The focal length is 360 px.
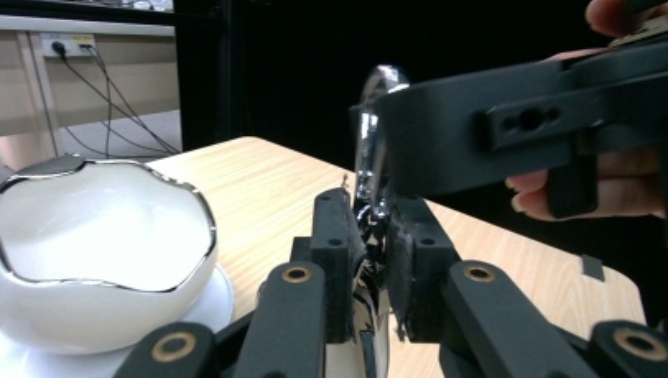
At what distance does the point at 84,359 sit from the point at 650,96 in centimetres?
28.8

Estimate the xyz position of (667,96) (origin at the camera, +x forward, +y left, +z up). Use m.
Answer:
(0.063, -0.060, 0.017)

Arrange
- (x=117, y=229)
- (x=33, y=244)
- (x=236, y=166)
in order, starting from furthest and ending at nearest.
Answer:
(x=236, y=166), (x=117, y=229), (x=33, y=244)

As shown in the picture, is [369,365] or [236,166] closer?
[369,365]

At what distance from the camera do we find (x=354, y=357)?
3.58 inches

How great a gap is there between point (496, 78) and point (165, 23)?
1.299 meters

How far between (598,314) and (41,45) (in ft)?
5.526

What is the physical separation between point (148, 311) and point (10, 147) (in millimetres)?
1946

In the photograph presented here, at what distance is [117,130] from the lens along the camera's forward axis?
1.728 metres

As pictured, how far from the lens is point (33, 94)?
4.201 ft

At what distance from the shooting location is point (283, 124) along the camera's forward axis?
133.9cm

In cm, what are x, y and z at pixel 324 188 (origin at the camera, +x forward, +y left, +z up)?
(49.5, 1.2, 0.1)

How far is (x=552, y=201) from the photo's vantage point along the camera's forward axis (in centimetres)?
13.6

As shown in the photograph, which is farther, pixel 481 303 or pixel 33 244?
pixel 33 244

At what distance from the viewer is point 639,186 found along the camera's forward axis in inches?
5.27

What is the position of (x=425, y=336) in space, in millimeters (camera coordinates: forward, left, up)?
(83, -21, -35)

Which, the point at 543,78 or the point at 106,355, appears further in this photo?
the point at 106,355

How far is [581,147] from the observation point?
2.95 inches

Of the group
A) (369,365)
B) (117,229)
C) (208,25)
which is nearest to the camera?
(369,365)

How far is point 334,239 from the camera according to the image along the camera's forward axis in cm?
8.2

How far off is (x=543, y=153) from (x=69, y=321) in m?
0.218

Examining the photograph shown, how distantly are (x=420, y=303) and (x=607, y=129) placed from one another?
0.053m

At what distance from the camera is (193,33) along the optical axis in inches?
49.45
